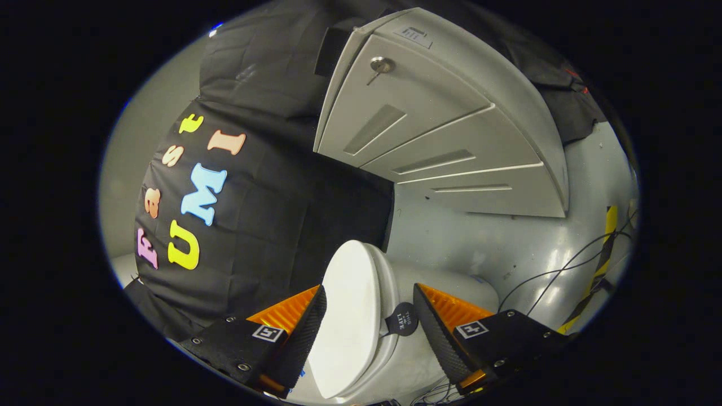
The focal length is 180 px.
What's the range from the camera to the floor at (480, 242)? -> Approximately 558 mm.
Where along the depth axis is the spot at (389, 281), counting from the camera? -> Approximately 239 mm.
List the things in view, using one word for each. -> Cabinet, letters, cloth, floor, cables, tape, gripper, lid
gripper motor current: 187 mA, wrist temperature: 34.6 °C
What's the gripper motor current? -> 187 mA
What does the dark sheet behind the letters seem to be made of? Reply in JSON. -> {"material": "fabric"}
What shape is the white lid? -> Round, looking like an oval
